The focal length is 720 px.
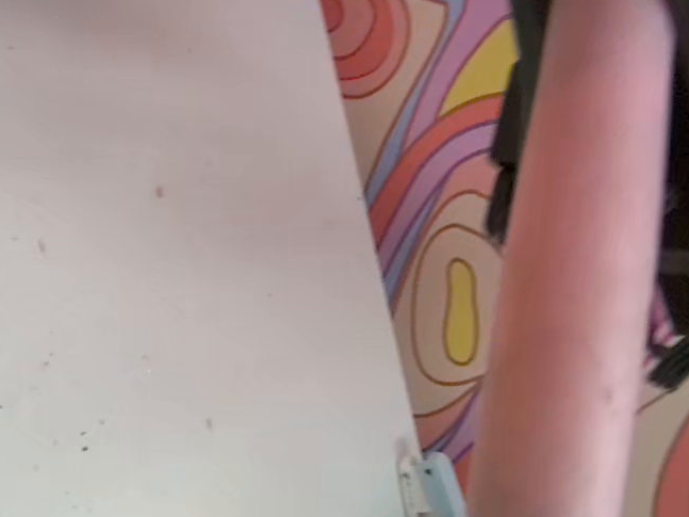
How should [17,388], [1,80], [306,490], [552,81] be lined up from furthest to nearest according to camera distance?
[306,490] → [1,80] → [17,388] → [552,81]

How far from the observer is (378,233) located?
762mm

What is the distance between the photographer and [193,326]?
16.62 inches

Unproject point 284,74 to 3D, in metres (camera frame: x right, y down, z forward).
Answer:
(-0.054, -0.138, 0.609)

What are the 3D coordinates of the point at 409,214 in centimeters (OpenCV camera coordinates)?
(5.2, -3.6, 75.1)

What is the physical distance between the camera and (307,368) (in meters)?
0.535

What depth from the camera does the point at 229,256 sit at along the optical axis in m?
0.476

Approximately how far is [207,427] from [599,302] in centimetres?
31.3

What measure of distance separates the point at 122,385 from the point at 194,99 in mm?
203

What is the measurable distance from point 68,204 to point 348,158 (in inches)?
14.60

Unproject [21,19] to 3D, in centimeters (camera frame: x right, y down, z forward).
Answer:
(-16.3, -11.6, 34.7)

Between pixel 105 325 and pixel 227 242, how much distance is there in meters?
0.138

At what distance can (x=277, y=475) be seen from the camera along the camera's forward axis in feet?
1.540

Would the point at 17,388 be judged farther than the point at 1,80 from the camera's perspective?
No

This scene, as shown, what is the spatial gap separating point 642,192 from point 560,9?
3.2cm

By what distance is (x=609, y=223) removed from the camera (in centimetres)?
13.6

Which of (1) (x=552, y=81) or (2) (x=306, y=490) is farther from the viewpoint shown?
(2) (x=306, y=490)

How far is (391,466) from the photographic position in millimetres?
629

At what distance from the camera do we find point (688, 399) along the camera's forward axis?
67.0cm

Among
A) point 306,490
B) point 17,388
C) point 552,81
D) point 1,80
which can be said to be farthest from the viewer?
point 306,490

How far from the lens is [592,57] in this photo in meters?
0.140

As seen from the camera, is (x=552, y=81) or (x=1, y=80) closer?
(x=552, y=81)

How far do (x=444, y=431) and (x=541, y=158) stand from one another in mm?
630
